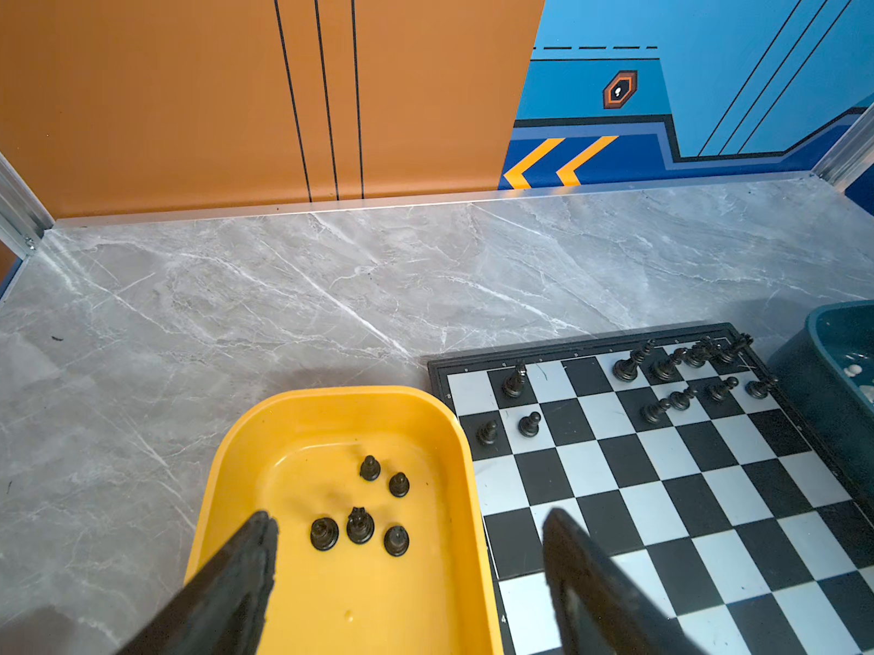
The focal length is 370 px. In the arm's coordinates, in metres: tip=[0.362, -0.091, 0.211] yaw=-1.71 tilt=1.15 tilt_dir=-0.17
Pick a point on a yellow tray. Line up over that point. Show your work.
Yellow tray: at (355, 601)
Spot straight below the gripper: (388, 599)
Offset right in the image: about -0.022 m
Offset up in the image: about -0.001 m
Image right, in the arm's axes = (cos(yaw), sin(yaw)) = (cos(-1.71), sin(-1.71)) = (-0.139, -0.990)
Image up, in the arm's axes = (-sin(yaw), cos(yaw)) = (0.990, -0.139)
Move = offset right * image right + offset up * image up = -0.022 * (-0.139, -0.990) + (-0.001) * (0.990, -0.139) = (0.002, 0.022) m
New position = tip + move = (0.362, -0.091) + (0.002, 0.022) = (0.364, -0.069) m
Distance to move = sqrt(0.002^2 + 0.022^2) = 0.022 m
Lined up before the move (within 0.02 m)? 0.022 >= 0.02, so no
